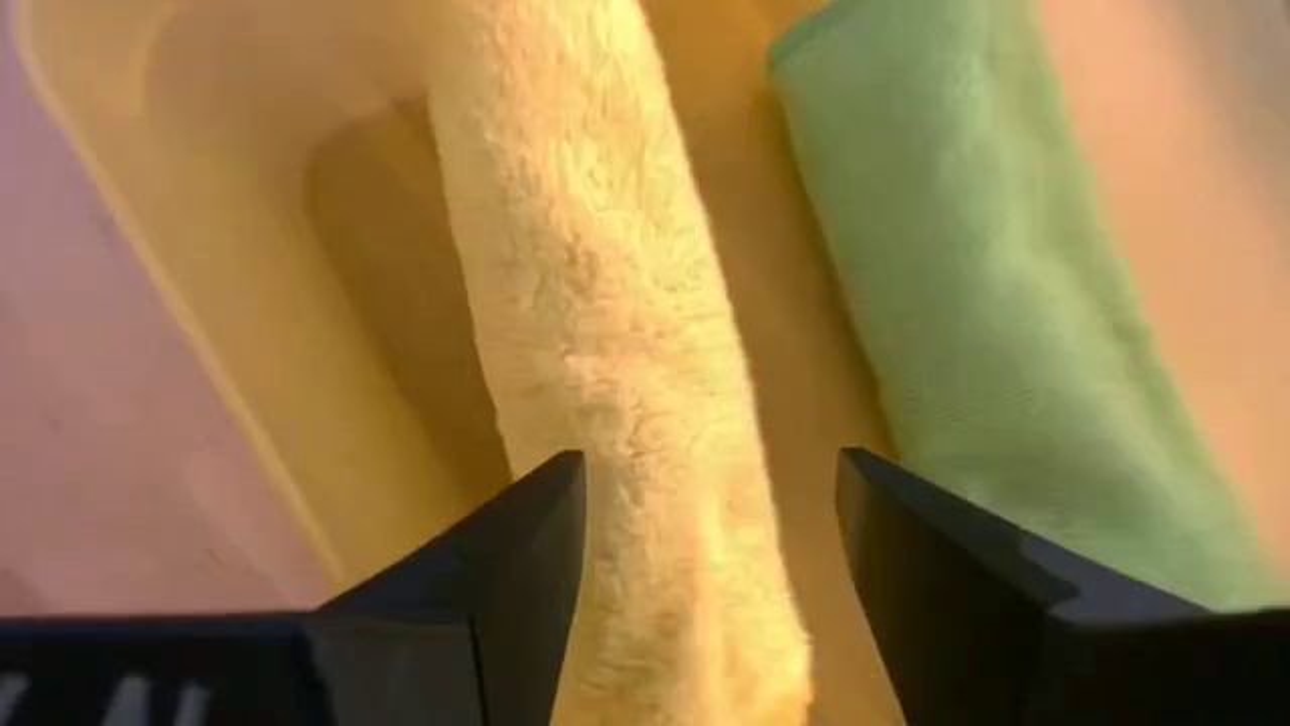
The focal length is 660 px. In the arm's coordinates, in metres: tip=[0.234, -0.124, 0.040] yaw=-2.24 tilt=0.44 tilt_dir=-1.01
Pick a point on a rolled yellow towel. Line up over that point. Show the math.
Rolled yellow towel: at (607, 343)
Where the gripper would land: (697, 471)
Gap right in the image ≈ -0.017 m
Gap up in the image ≈ 0.023 m
Image right, in the arm's axes = (cos(yaw), sin(yaw)) = (cos(-2.24), sin(-2.24)) = (-0.620, -0.784)
Image up, in the arm's axes = (-sin(yaw), cos(yaw)) = (0.784, -0.620)
Move = gap right × image right + gap up × image up = -0.017 × (-0.620, -0.784) + 0.023 × (0.784, -0.620) = (0.029, -0.001) m
New position = tip + move = (0.234, -0.124) + (0.029, -0.001) = (0.263, -0.125) m
Distance to move = √(0.029² + (-0.001)²) = 0.029 m
Lined up before moving (within 0.02 m)? 0.029 ≥ 0.02, so no
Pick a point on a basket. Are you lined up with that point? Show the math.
Basket: at (192, 265)
Where the gripper would land: (697, 471)
Gap right in the image ≈ -0.100 m
Gap up in the image ≈ 0.041 m
Image right, in the arm's axes = (cos(yaw), sin(yaw)) = (cos(-2.24), sin(-2.24)) = (-0.620, -0.784)
Image up, in the arm's axes = (-sin(yaw), cos(yaw)) = (0.784, -0.620)
Move = gap right × image right + gap up × image up = -0.100 × (-0.620, -0.784) + 0.041 × (0.784, -0.620) = (0.094, 0.053) m
New position = tip + move = (0.234, -0.124) + (0.094, 0.053) = (0.328, -0.071) m
Distance to move = √(0.094² + 0.053²) = 0.108 m
Lined up (within 0.02 m)? 0.108 ≥ 0.02, so no
